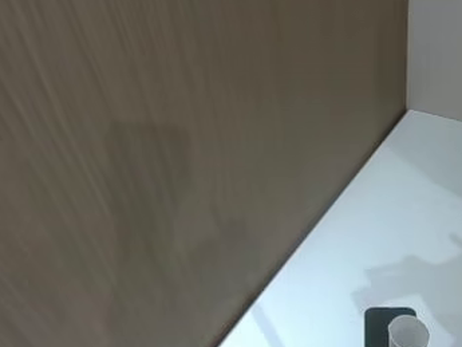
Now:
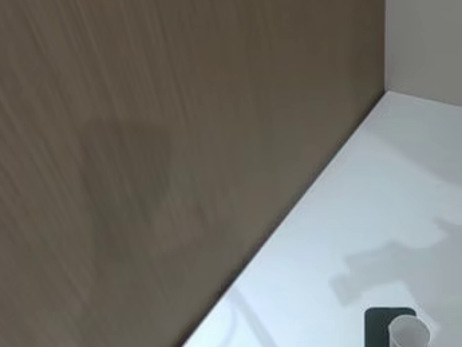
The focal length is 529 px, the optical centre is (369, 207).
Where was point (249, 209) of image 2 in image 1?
[275, 225]
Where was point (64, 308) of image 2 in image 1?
[110, 318]
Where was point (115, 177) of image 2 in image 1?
[157, 199]
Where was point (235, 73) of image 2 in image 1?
[264, 100]
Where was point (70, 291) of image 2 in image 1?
[115, 303]
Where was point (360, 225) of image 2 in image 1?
[380, 241]
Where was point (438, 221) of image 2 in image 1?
[454, 238]
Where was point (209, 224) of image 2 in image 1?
[238, 240]
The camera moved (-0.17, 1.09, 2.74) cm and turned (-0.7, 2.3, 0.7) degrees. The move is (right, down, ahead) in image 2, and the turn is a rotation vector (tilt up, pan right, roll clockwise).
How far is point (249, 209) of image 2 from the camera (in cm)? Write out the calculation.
Match in image 1: (275, 225)
Lens distortion: small
Without the rotation = (275, 225) rotated by (0.7, -2.3, -0.7) degrees = (253, 220)
Disparity in y = 220 - 209 = 11 px
Pixels from centre = 220 - 207 = 13 px
Depth = (focal length * move down - pixels from centre * move ahead) / disparity = (529 * 1.09 - 13 * 2.74) / 11 = (576.61 - 35.62) / 11 = 540.99 / 11 = 49.2 cm
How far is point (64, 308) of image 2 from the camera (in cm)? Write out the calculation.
Match in image 1: (110, 318)
Lens distortion: small
Without the rotation = (110, 318) rotated by (0.7, -2.3, -0.7) degrees = (85, 317)
Disparity in x = 85 - 64 = 21 px
Pixels from centre = 85 - 369 = -284 px
Depth = (focal length * move right - pixels from centre * move ahead) / disparity = (529 * (-0.17) - (-284) * 2.74) / 21 = (-89.93 - (-778.16)) / 21 = 688.23 / 21 = 32.8 cm
